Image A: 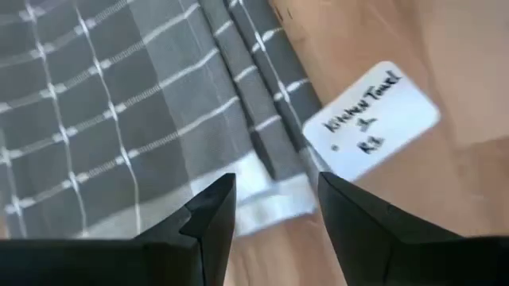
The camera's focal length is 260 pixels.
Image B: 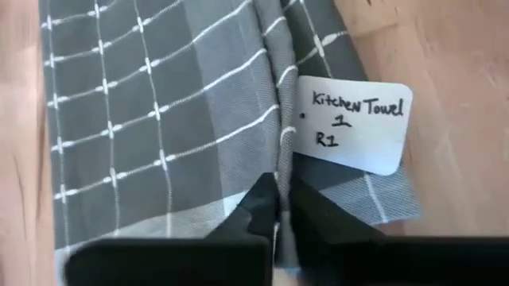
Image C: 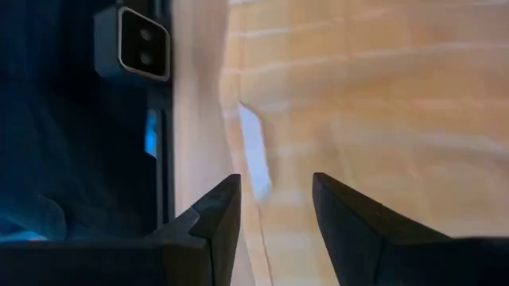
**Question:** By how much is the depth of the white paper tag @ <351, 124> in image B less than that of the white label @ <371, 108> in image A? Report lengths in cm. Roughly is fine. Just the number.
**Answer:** 2

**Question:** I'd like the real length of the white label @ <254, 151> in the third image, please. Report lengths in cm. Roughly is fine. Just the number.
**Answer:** 6

